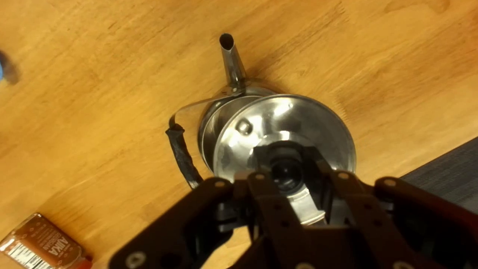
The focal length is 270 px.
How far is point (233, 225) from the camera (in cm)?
12.0
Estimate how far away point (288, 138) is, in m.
0.178
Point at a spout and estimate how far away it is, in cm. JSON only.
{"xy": [238, 84], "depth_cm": 25.8}
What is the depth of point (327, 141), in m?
0.180
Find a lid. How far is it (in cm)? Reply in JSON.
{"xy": [282, 117], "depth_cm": 17.8}
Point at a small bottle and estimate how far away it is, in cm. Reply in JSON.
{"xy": [37, 245], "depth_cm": 34.3}
